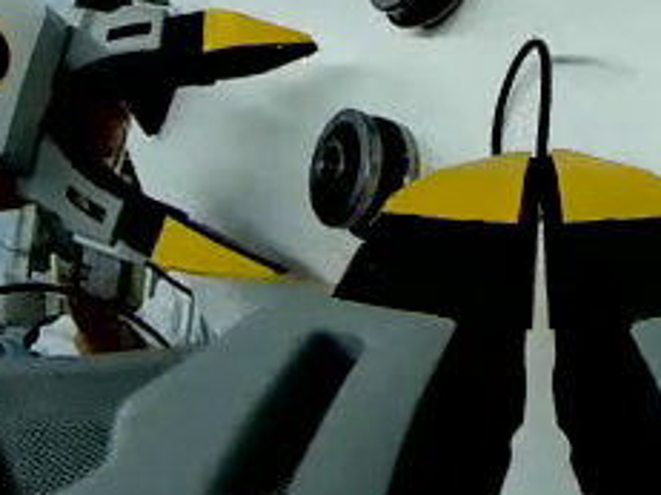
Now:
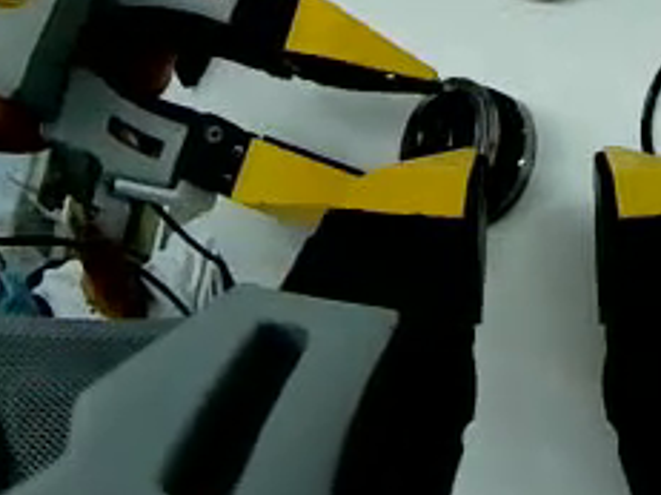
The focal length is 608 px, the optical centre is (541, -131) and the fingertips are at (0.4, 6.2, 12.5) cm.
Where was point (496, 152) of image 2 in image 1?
[380, 177]
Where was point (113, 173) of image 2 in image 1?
[73, 232]
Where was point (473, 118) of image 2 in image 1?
[359, 146]
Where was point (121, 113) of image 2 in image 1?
[74, 182]
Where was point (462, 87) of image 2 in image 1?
[350, 117]
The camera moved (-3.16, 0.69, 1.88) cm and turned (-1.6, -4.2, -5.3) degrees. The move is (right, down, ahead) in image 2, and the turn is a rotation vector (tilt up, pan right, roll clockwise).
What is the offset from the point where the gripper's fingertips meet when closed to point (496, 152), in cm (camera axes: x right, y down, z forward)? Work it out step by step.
Same point in image 1: (380, 177)
Lens distortion: too large to triangulate
Depth ≈ 14.7 cm
Right of the camera ≈ -1.2 cm
Down from the camera ≈ 7.4 cm
From the fingertips = (right, down, depth) − fingertips = (-1.2, 7.4, 14.7) − (0.4, 6.2, 12.5) = (-1.6, 1.2, 2.2) cm
Would the fingertips close on that exact spot? no
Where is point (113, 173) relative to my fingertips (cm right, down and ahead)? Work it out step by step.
Same point in image 1: (73, 232)
Lens distortion: too large to triangulate
Depth ≈ 13.4 cm
Right of the camera ≈ -13.1 cm
Down from the camera ≈ 9.3 cm
From the fingertips = (right, down, depth) − fingertips = (-13.1, 9.3, 13.4) − (0.4, 6.2, 12.5) = (-13.5, 3.1, 0.9) cm
Would the fingertips close on that exact spot? no
